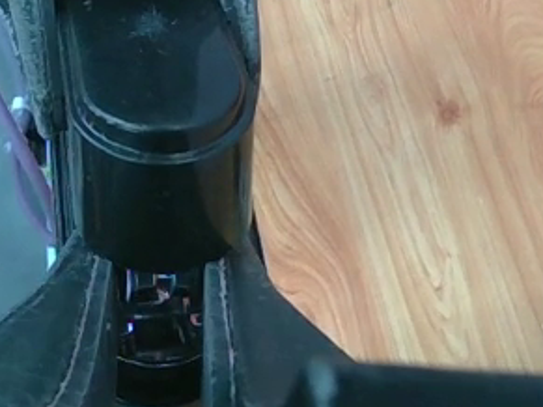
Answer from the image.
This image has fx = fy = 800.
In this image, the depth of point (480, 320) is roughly 15 inches.
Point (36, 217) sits 20 inches from the camera.
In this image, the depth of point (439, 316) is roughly 16 inches.
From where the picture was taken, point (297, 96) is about 19 inches away.
